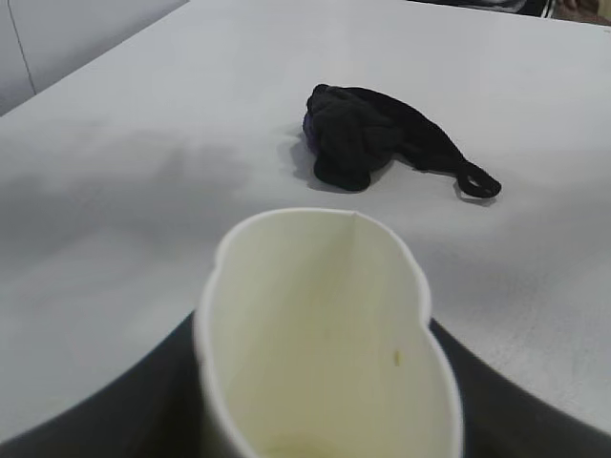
- Find the depth of the spot at pixel (523, 113). Answer in millimetres. Reply in plain English.
- Roughly 394 mm from the viewpoint.
- Work out how far the spot at pixel (176, 349) is from the camera's viewpoint. Answer in millimetres. Reply in plain English.
- Its depth is about 92 mm.
- Where along the depth axis is the spot at pixel (526, 192), counting from the camera, in millimetres? Reply in plain English.
- Depth: 313 mm.
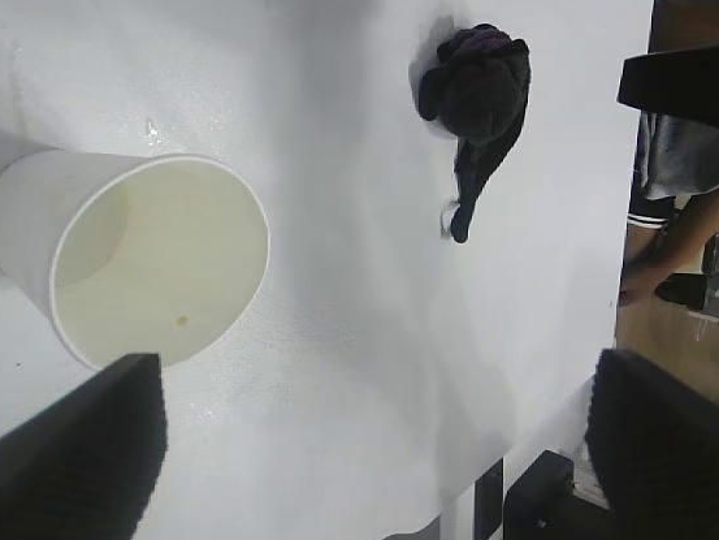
- Find the depth of the spot at pixel (476, 51). Answer in millimetres. Reply in plain English.
- Roughly 373 mm from the viewpoint.
- Work out how far the spot at pixel (479, 251) is from the camera's viewpoint. Answer in millimetres. Reply in plain English.
- Its depth is about 485 mm.
- Where along the depth axis is the spot at pixel (163, 452), counting from the camera, in millimetres? Reply in plain English.
- Depth: 126 mm.
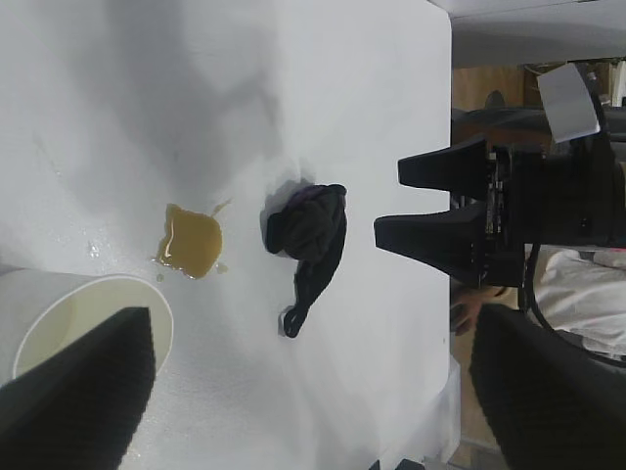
- Find the depth of the spot at pixel (306, 16). Answer in millimetres. Reply in plain English.
- Roughly 436 mm from the viewpoint.
- Work out how far the spot at pixel (160, 33) is from the camera's viewpoint. Answer in millimetres. Reply in plain English.
- Its depth is about 319 mm.
- Where along the depth axis is the spot at pixel (25, 387), counting from the camera, in millimetres? Reply in plain English.
- Depth: 83 mm.
